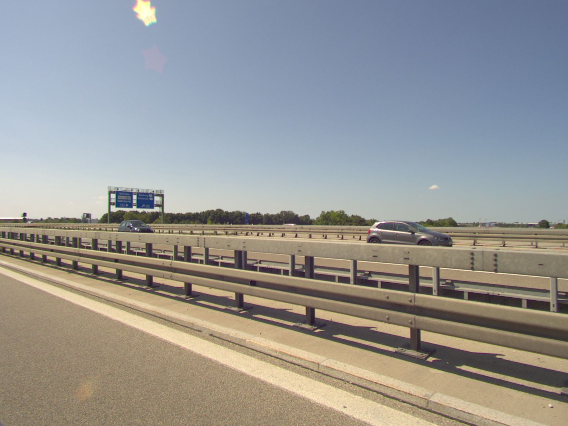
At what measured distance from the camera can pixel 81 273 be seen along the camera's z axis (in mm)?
9653

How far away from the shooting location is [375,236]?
1890 centimetres

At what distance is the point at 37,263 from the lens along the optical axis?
1185 cm

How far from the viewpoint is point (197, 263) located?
9401 millimetres

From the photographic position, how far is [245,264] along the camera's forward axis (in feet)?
26.3

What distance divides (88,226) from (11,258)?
49.6 meters

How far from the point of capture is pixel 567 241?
1741 cm

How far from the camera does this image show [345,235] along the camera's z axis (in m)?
19.9

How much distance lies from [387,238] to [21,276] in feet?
49.7

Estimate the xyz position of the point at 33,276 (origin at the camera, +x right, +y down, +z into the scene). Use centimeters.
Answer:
(-643, 158, 931)

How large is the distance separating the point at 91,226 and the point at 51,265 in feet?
171

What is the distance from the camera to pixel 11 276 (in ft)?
31.6

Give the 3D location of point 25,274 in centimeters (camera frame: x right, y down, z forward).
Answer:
(-692, 162, 973)

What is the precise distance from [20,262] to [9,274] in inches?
112

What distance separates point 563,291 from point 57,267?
11.8 meters

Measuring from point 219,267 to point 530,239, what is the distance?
16.2 m

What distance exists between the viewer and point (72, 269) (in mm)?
9870

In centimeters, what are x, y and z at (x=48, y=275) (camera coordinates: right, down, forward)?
(-599, 155, 926)
